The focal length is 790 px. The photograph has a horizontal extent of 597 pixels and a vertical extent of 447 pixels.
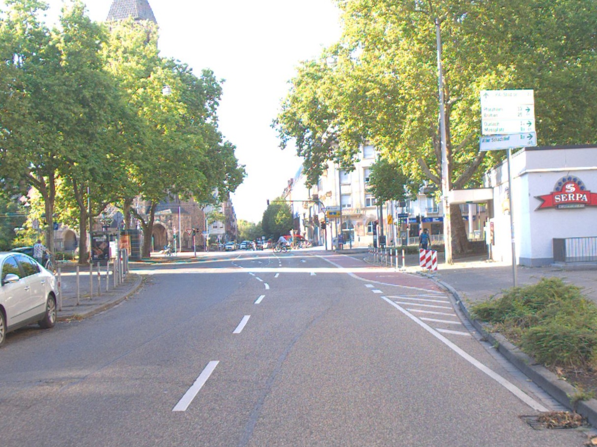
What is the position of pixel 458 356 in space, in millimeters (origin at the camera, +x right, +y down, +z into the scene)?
(2095, 1665, 10268)

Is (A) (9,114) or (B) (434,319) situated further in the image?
(A) (9,114)

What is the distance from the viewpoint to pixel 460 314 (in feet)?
53.1

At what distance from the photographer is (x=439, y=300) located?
63.6 feet

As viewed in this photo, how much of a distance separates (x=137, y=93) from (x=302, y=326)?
5478 cm

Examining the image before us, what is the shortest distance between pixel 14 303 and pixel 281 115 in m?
35.4

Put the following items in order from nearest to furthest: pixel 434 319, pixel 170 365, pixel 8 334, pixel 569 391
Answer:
1. pixel 569 391
2. pixel 170 365
3. pixel 8 334
4. pixel 434 319

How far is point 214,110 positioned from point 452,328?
68.3 m

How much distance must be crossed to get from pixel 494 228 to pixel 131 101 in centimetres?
3760

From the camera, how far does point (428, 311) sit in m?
16.8

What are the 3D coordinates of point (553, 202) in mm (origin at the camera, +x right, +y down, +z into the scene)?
(9821, -776, 30221)

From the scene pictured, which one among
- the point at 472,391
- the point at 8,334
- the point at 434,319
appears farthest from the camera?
the point at 434,319

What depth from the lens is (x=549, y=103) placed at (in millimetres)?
37003

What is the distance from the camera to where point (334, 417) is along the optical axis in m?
6.91

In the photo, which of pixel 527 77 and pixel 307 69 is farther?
pixel 307 69

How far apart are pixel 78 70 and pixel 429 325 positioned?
4437 cm

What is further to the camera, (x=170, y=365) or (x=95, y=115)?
(x=95, y=115)

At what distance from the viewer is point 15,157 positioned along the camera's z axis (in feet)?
153

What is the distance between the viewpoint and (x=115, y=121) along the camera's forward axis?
194 ft

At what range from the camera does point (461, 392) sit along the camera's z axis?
797cm

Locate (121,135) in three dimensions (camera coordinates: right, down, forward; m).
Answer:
(-13.27, -6.28, 60.26)

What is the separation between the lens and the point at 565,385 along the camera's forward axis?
25.2 feet

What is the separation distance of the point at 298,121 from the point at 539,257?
20.8 metres
